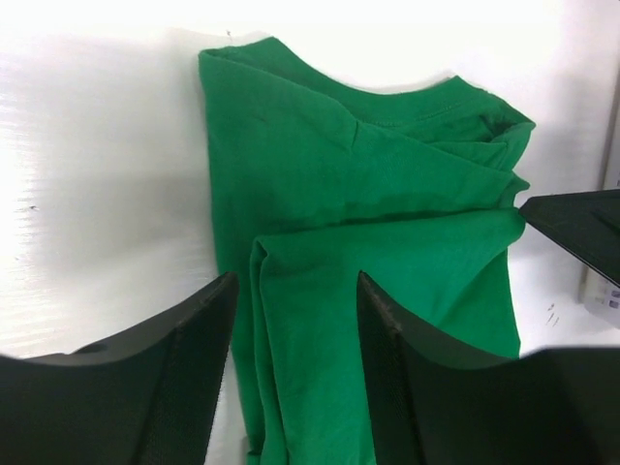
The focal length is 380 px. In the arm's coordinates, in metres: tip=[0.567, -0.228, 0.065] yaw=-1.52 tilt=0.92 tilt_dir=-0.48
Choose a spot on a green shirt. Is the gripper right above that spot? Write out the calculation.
Green shirt: at (339, 179)
Where the gripper would land: (276, 271)
Error right in the image ≈ 0.040 m
Error up in the image ≈ 0.040 m
Image right, in the arm's axes = (cos(yaw), sin(yaw)) = (cos(-1.52), sin(-1.52)) = (0.051, -0.999)
Image up, in the arm's axes = (-sin(yaw), cos(yaw)) = (0.999, 0.051)
Move = error right * image right + error up * image up = 0.040 * (0.051, -0.999) + 0.040 * (0.999, 0.051) = (0.042, -0.038) m
New position = tip + move = (0.567, -0.228) + (0.042, -0.038) = (0.609, -0.266) m
Distance to move = sqrt(0.042^2 + (-0.038)^2) = 0.057 m
Lined up (within 0.02 m)? 0.057 >= 0.02, so no
